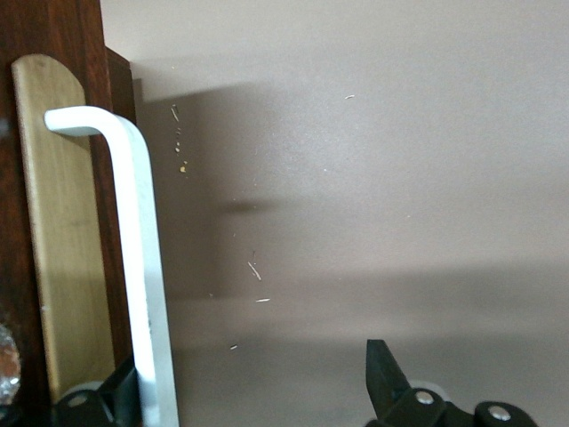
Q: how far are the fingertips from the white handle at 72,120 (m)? The white handle at 72,120 is 0.126 meters away.
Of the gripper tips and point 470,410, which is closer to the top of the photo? The gripper tips are closer to the top edge than point 470,410.
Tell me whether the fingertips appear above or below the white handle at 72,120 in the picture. The fingertips appear below the white handle at 72,120 in the picture.
